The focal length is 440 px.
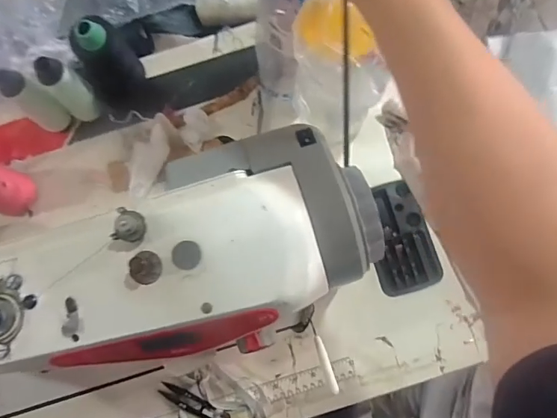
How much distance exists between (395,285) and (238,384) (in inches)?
9.37

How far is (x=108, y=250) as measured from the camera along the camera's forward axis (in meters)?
0.368

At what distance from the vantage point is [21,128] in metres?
0.646

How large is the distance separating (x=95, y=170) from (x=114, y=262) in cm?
29.6

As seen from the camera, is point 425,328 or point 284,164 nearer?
point 284,164

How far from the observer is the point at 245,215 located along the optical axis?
366 mm

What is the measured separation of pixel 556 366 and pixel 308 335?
14.57 inches

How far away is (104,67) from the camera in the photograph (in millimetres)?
571

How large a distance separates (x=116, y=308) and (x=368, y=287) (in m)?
0.317

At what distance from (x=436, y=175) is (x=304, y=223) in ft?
0.425

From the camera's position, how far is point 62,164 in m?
0.623

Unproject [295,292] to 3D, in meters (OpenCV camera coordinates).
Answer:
(0.014, 0.070, 0.361)

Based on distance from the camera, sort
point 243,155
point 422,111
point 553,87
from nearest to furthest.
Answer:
point 422,111 < point 243,155 < point 553,87

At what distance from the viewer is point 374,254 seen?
1.272ft

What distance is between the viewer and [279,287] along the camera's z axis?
0.357 m

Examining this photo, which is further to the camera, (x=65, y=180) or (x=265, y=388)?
(x=65, y=180)

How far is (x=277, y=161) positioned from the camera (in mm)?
400

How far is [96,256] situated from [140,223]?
0.156ft

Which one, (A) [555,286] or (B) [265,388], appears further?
(B) [265,388]

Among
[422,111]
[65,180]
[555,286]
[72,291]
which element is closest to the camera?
[555,286]

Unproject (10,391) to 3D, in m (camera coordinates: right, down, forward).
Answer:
(-0.331, 0.228, 0.540)

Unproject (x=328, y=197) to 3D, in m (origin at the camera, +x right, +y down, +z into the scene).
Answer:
(0.042, -0.008, 0.371)

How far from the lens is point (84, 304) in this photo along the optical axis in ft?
1.177
